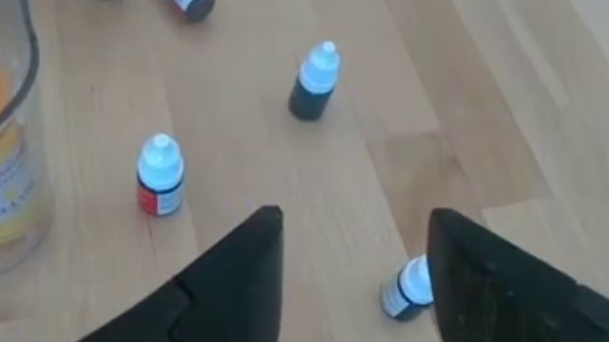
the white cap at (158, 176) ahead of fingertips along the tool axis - 0.112 m.
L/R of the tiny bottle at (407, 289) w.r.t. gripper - Right.
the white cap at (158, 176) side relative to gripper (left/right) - Left.
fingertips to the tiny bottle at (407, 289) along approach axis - 0.103 m.
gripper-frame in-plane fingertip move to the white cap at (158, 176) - 0.068 m left, 0.035 m down.
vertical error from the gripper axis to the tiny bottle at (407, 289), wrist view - 0.080 m down.
